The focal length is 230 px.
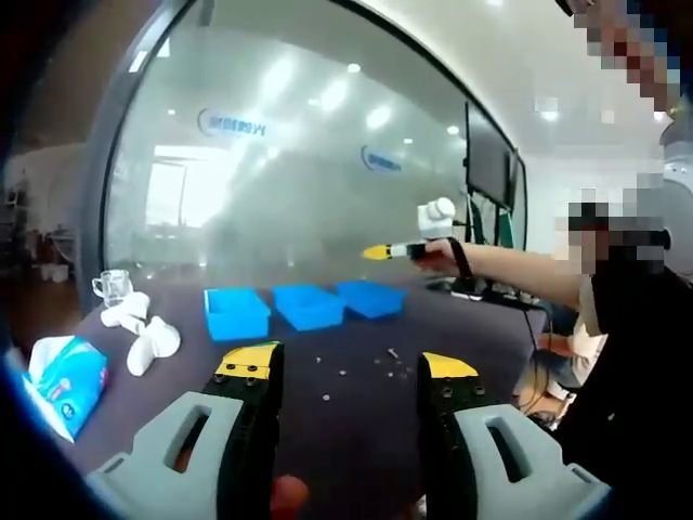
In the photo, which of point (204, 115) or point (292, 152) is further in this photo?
point (292, 152)

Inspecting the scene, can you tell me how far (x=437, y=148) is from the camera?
1.216 m

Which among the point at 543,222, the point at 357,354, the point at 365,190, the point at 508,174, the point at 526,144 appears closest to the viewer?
the point at 357,354

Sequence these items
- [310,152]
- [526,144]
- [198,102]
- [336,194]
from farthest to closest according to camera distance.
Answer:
[526,144], [336,194], [310,152], [198,102]

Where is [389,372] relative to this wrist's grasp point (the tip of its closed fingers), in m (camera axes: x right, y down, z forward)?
(0.057, 0.128, 0.183)

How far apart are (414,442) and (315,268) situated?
71.0 centimetres

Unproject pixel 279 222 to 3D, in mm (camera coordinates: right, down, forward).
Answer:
(-242, -98, 732)

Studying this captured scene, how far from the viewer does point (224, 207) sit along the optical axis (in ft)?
2.017

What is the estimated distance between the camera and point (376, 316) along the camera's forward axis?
21.55 inches

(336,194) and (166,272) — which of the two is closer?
(166,272)

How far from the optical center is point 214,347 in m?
0.306

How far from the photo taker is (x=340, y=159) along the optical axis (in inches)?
33.03

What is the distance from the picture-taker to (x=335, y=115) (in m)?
0.795

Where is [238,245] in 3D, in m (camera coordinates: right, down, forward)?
(-0.358, -0.021, 0.658)

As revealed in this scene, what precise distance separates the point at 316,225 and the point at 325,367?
58.0cm

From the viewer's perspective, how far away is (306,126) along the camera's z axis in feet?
2.408

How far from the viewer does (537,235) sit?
2674mm

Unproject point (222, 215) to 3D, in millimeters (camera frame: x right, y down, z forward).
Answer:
(-398, -113, 615)

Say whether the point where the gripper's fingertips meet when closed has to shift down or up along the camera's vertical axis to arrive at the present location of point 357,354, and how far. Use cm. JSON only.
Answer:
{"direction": "down", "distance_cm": 12.1}

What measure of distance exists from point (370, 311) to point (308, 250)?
1.191 ft

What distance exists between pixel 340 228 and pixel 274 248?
0.271 metres

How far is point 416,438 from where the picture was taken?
0.172m

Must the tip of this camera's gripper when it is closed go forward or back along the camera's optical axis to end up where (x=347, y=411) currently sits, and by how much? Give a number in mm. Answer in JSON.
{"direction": "forward", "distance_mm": 92}

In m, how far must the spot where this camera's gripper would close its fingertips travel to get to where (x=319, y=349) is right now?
0.272

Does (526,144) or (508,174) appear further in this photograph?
(526,144)

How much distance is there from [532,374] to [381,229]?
3.448 ft

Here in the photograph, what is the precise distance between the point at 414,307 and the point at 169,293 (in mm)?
721
